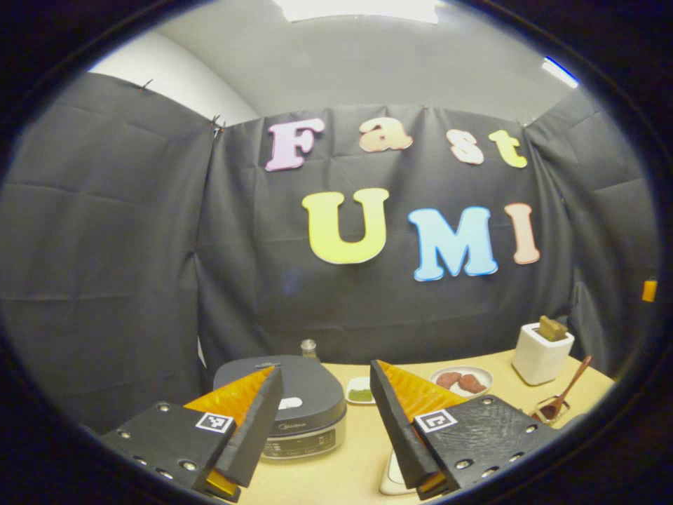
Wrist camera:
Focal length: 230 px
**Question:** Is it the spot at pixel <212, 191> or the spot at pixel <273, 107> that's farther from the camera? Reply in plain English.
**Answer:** The spot at pixel <273, 107> lies farther out.

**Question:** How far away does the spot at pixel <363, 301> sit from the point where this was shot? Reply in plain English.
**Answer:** That's 73.2 cm.

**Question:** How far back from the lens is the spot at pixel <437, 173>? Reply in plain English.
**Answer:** 76.6 cm.

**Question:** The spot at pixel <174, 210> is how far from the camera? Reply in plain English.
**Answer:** It's about 73.7 cm away.

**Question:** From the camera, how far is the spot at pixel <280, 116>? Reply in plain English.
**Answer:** I'd estimate 90.1 cm.

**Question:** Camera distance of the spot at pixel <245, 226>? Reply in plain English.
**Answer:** The depth is 82.1 cm.

